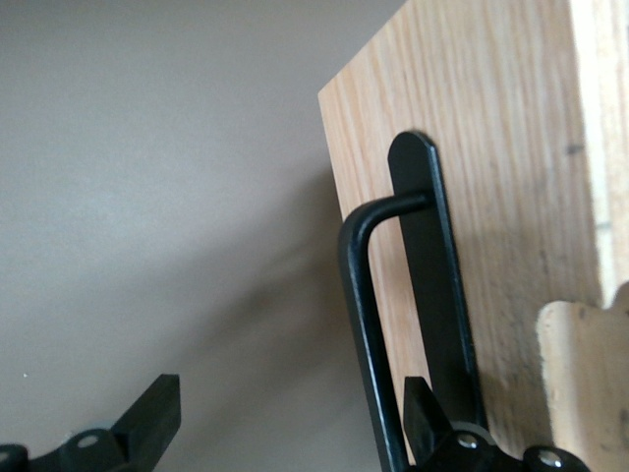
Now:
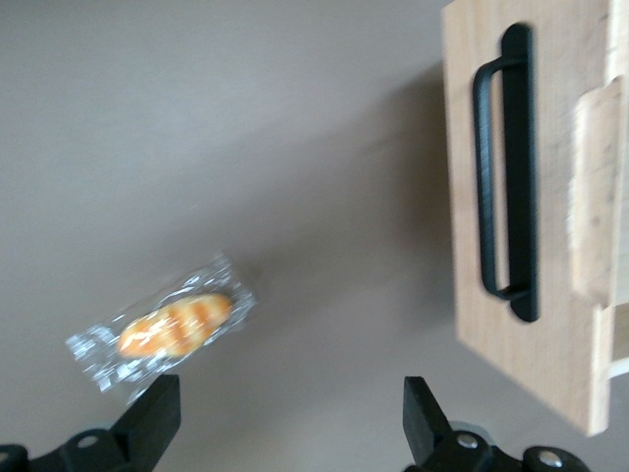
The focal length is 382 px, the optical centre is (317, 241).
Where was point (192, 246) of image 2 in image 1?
[52, 428]
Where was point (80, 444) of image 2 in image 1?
on the gripper
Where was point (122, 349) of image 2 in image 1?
out of view
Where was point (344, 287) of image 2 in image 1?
[281, 444]
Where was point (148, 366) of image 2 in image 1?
out of view
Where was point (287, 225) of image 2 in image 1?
[192, 377]
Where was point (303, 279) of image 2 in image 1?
[222, 444]
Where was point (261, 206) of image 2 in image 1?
[152, 357]
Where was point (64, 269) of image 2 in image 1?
out of view
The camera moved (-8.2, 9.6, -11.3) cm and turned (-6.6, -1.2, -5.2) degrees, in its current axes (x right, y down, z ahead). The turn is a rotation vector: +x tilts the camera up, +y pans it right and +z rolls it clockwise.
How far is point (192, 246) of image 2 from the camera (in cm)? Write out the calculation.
Same point in image 1: (52, 428)
Lens distortion: small
Corrected for the turn = (52, 428) rotated by (6.6, 1.2, 5.2) degrees = (62, 352)
Shift in x = 62 - 192 = -130 px
Pixels from centre = 62 - 317 = -255 px
Depth = (focal length * move right - pixels from centre * move ahead) / shift = (382 * (-8.2) - (-255) * (-11.3)) / (-130) = (-3132.4 - 2881.5) / (-130) = -6013.9 / (-130) = 46.3 cm
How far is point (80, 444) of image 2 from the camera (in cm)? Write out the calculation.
Same point in image 1: it moves with the camera, so can't triangulate
Depth by eye ~ 9.9 cm
